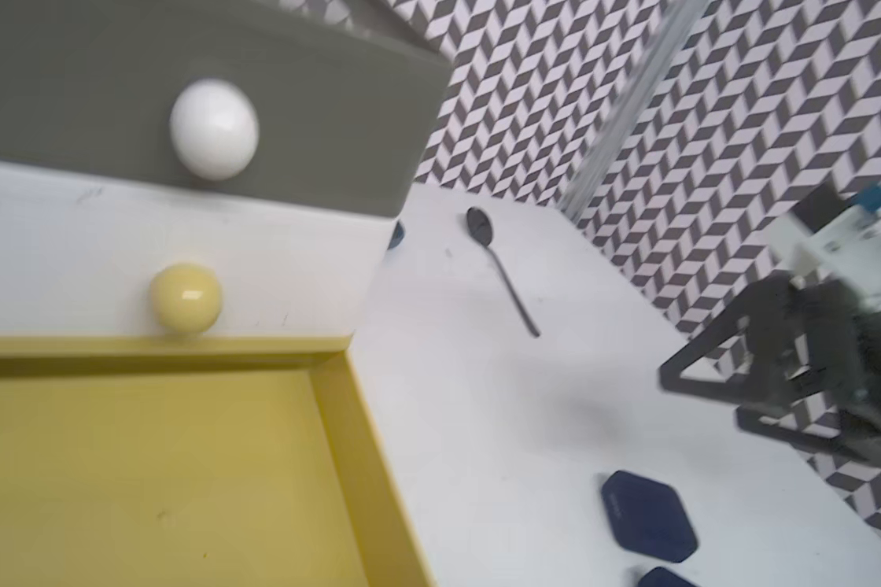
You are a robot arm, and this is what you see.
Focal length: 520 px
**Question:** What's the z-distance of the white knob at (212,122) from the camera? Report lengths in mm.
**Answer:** 181 mm.

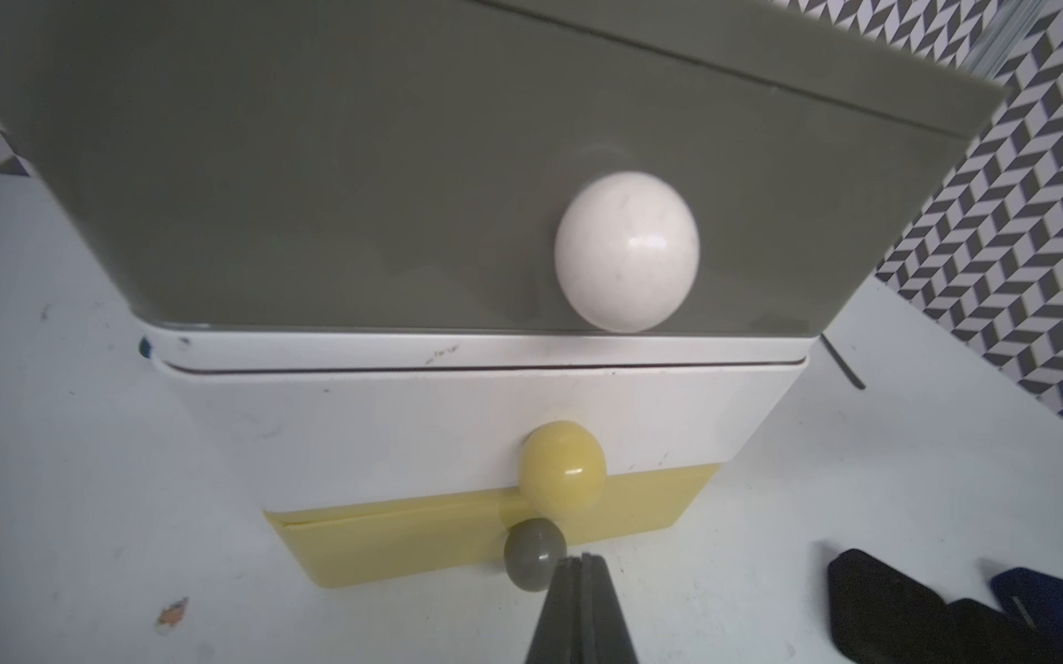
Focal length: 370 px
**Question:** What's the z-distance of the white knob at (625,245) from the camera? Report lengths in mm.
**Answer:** 73 mm.

